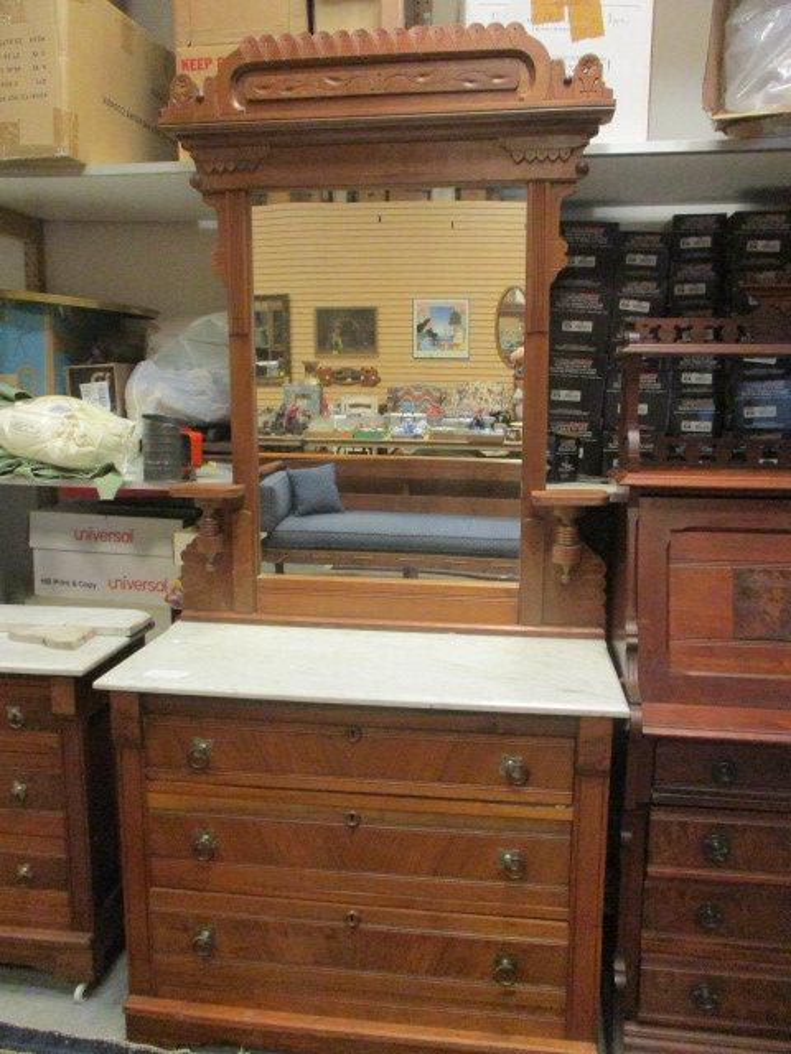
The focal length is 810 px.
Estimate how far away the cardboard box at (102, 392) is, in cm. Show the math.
Edge pixels: (64, 372), (131, 372)
True span ≈ 17.8 cm
Span in pixels = 131 - 64 = 67 px
Depth = focal length × true span / span in pixels = 810 × 17.8 / 67 = 215.2 cm
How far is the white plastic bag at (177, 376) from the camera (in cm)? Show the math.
Edge pixels: (204, 314), (203, 426)
True span ≈ 28.8 cm
Span in pixels = √((204 - 203)² + (426 - 314)²) = 112 px
Depth = focal length × true span / span in pixels = 810 × 28.8 / 112 = 208.3 cm
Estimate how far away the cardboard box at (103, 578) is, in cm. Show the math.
Edge pixels: (32, 573), (173, 582)
True span ≈ 38.3 cm
Span in pixels = √((173 - 32)² + (582 - 573)²) = 141 px
Depth = focal length × true span / span in pixels = 810 × 38.3 / 141 = 220.0 cm
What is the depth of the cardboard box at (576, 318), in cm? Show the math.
Edge pixels: (580, 286), (579, 349)
True span ≈ 14.8 cm
Span in pixels = √((580 - 579)² + (349 - 286)²) = 63 px
Depth = focal length × true span / span in pixels = 810 × 14.8 / 63 = 190.3 cm
